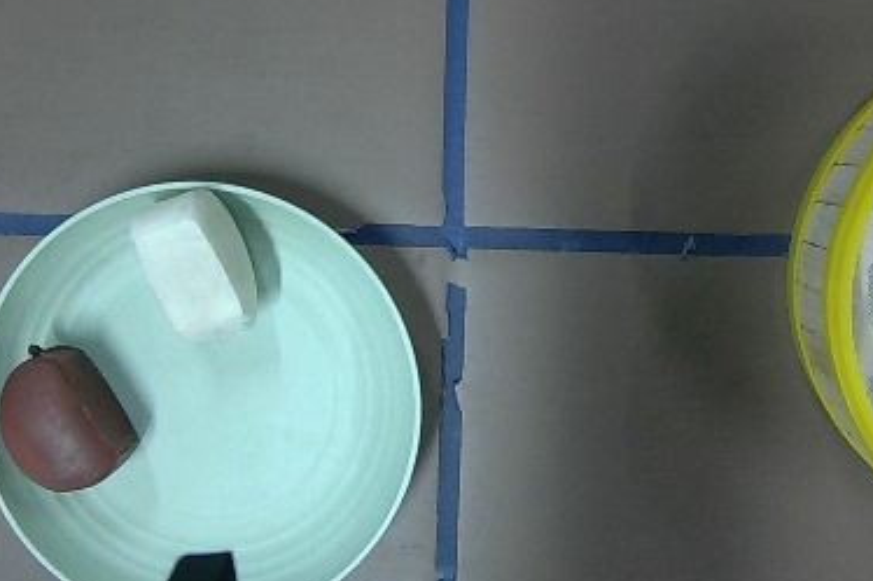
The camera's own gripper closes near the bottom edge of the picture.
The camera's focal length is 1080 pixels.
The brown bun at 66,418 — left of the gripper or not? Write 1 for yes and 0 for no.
1

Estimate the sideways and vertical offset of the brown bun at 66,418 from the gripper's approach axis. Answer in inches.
8 inches to the left / 3 inches down.

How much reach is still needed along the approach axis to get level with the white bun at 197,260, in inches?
Approximately 12 inches.

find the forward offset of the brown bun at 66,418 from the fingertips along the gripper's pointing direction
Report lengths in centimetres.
Approximately 30 centimetres.

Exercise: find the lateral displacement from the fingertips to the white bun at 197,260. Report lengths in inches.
5 inches to the left.

